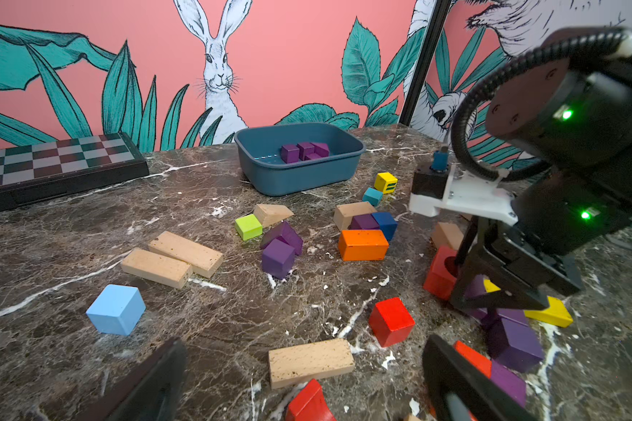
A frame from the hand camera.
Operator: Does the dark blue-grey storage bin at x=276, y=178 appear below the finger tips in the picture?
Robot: No
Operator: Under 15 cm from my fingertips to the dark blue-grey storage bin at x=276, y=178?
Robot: No
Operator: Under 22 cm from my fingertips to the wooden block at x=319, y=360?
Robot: Yes
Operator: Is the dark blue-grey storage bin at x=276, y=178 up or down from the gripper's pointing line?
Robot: Down
